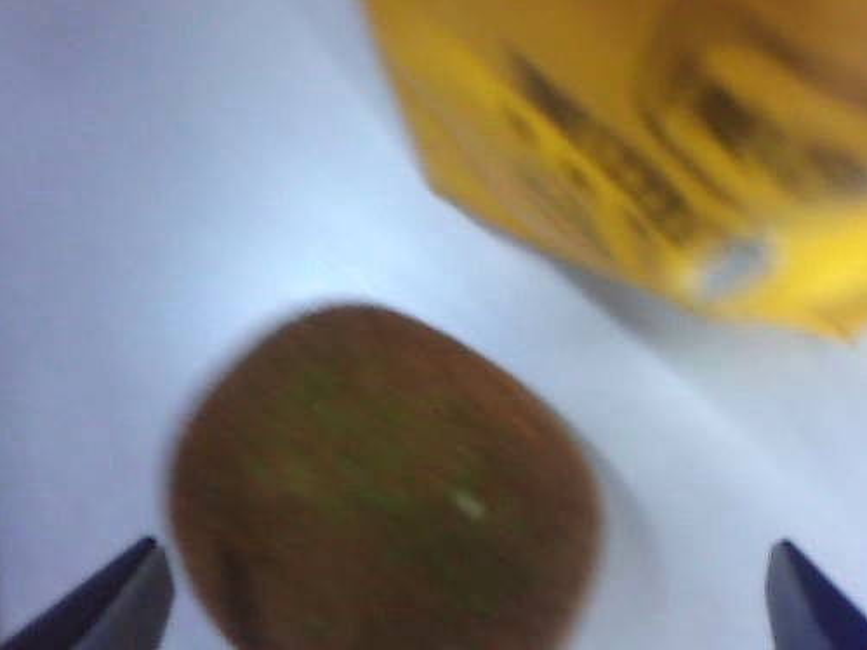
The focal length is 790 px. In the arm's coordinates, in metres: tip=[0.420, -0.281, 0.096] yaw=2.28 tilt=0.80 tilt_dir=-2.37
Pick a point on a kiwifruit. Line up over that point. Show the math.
Kiwifruit: at (384, 485)
Spot straight below the gripper: (487, 537)
Error right in the picture ≈ -0.015 m
Error up in the picture ≈ 0.007 m
Picture right, in the arm's axes = (cos(yaw), sin(yaw)) = (cos(2.28), sin(2.28)) = (-0.651, 0.759)
Picture up, in the arm's axes = (-sin(yaw), cos(yaw)) = (-0.759, -0.651)
Move = error right · picture right + error up · picture up = -0.015 · (-0.651, 0.759) + 0.007 · (-0.759, -0.651) = (0.004, -0.016) m
New position = tip + move = (0.420, -0.281) + (0.004, -0.016) = (0.424, -0.297) m
Length of the move = √(0.004² + (-0.016)²) = 0.016 m
Lined up already (within 0.02 m)? 0.016 < 0.02, so yes
